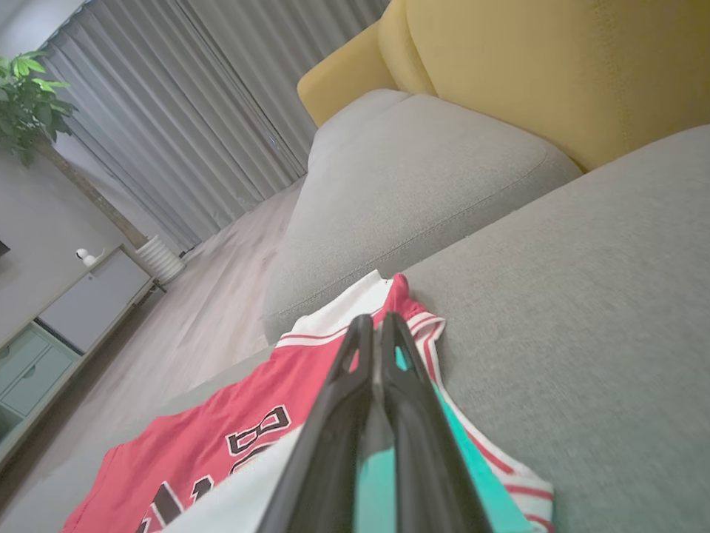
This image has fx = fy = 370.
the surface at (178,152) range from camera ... 358 cm
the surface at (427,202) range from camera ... 55 cm
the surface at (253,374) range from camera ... 34 cm
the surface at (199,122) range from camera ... 345 cm
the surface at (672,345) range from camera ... 17 cm
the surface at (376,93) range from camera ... 215 cm
